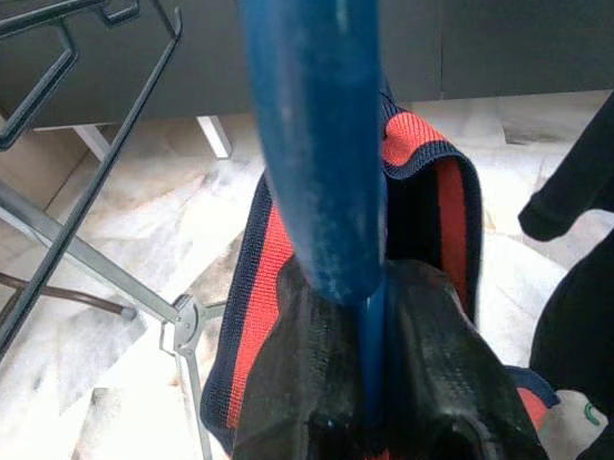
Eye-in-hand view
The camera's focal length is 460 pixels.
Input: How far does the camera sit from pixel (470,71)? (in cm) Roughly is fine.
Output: 88
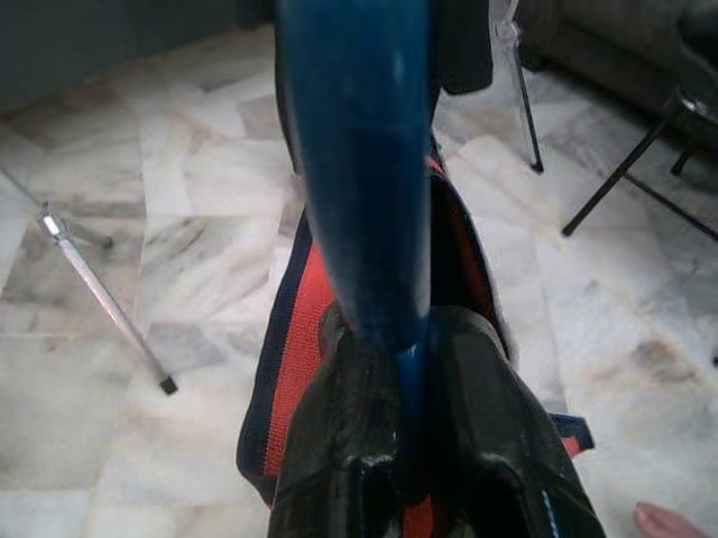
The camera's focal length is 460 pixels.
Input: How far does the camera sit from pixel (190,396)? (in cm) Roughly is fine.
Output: 92
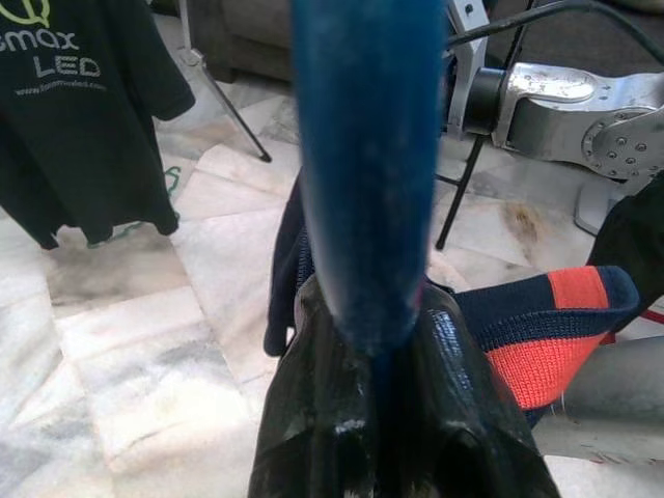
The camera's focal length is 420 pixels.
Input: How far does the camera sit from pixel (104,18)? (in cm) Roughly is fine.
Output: 69
